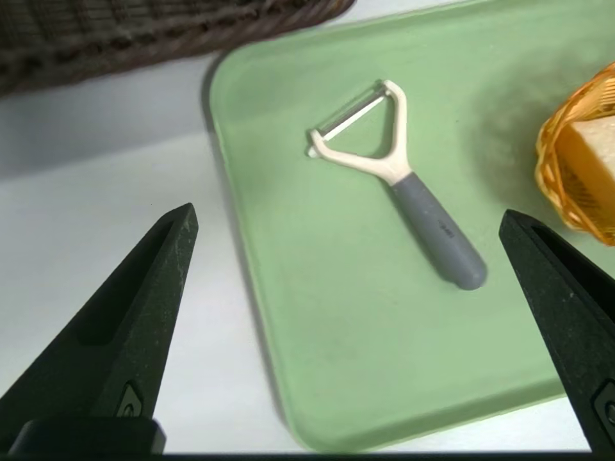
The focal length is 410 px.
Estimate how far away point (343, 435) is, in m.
0.274
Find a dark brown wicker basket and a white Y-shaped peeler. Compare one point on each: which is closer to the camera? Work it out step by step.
Dark brown wicker basket: pixel (75, 45), depth ≈ 16.1 cm
White Y-shaped peeler: pixel (459, 261), depth ≈ 25.6 cm
Depths: 16.1 < 25.6
Closer: dark brown wicker basket
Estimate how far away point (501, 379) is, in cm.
28.1
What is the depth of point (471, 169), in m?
0.275
